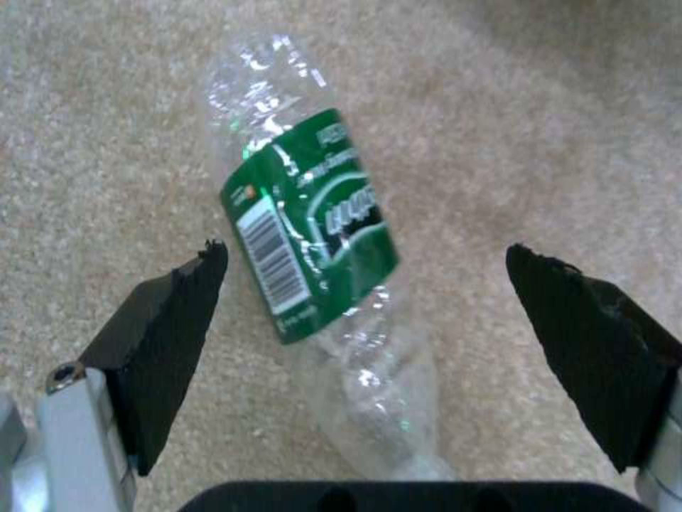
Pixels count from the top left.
Work out whether the point at (x=153, y=486) or the green label @ (x=312, y=227) is the more distant one. The point at (x=153, y=486)
Is the point at (x=179, y=491) less than 30cm out from the lens? Yes
Distance from camera: which is greater, the point at (x=269, y=286) or the point at (x=477, y=254)? The point at (x=477, y=254)
